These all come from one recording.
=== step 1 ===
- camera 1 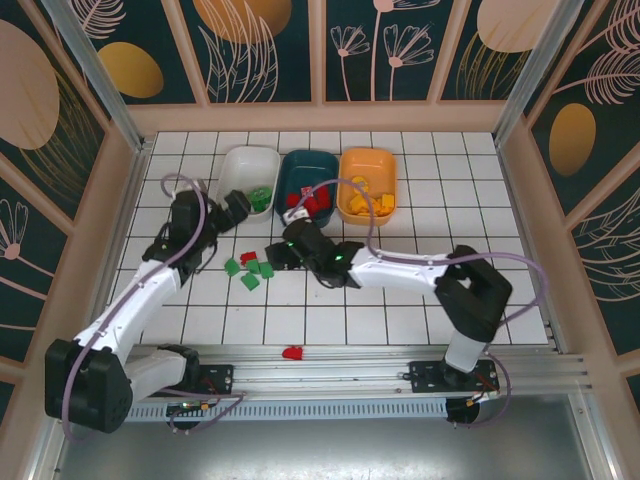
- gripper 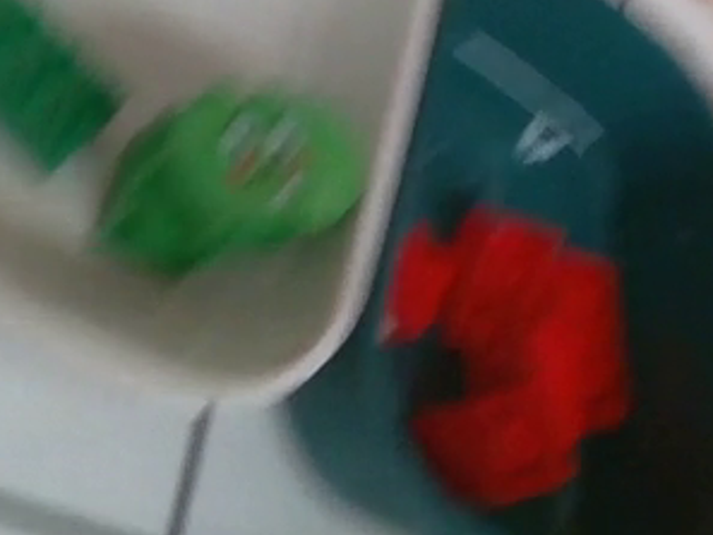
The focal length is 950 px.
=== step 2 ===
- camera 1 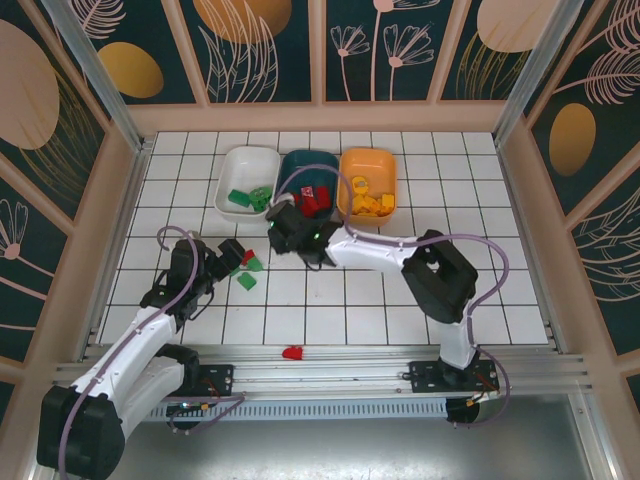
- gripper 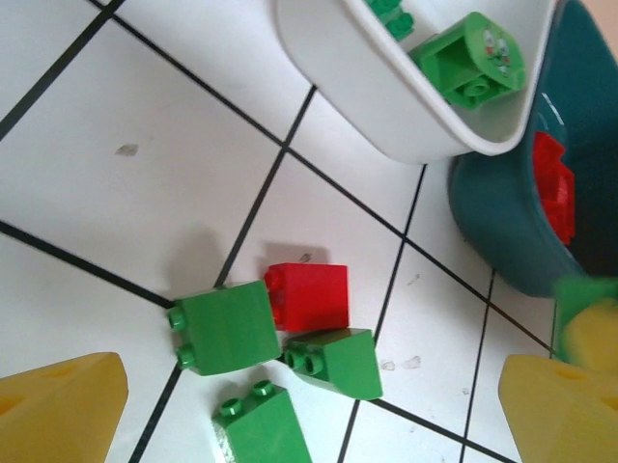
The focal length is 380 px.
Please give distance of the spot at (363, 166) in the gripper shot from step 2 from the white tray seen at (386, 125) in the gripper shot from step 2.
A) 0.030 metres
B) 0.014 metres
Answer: A
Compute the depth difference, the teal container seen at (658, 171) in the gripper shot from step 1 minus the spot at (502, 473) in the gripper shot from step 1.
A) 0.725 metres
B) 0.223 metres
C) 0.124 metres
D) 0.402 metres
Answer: C
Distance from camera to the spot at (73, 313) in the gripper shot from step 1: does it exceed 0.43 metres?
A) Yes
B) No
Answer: B
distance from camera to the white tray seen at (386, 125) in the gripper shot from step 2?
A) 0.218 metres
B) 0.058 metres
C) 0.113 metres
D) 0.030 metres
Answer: A
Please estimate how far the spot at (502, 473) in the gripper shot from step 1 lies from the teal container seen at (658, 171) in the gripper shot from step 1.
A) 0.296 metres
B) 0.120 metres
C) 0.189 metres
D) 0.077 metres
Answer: C
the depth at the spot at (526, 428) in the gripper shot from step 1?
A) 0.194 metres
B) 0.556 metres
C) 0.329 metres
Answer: C
